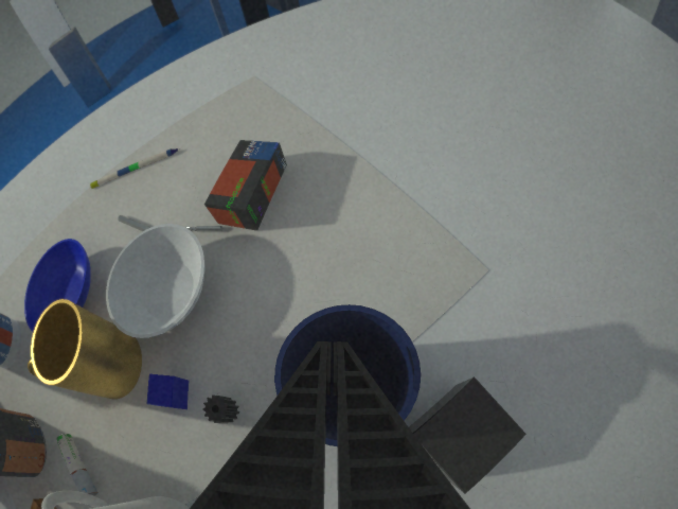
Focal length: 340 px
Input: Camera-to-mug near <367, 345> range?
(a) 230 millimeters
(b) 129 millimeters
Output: (a)
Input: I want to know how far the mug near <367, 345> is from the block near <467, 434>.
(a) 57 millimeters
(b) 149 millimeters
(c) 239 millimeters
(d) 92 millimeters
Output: (d)
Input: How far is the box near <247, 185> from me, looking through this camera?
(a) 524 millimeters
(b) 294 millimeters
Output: (b)
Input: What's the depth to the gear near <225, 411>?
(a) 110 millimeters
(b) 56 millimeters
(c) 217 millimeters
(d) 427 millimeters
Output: (c)
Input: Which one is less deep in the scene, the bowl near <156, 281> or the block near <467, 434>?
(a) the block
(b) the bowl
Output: (a)
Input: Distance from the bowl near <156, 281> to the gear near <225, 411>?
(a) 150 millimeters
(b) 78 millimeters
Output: (a)
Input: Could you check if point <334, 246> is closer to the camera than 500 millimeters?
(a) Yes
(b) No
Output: (a)
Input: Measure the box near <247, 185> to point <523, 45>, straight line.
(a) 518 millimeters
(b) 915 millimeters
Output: (a)
